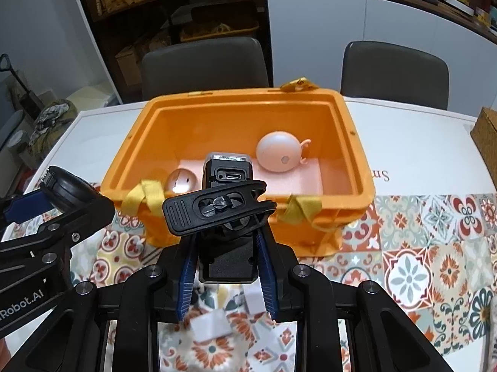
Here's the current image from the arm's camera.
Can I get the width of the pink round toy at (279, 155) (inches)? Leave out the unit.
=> 2.9
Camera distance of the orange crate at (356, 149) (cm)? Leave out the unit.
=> 22.4
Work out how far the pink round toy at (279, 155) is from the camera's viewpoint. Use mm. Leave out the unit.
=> 346
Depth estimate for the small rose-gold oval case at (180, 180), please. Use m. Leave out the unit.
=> 0.367
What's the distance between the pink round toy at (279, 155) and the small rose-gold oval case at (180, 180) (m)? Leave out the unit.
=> 0.159
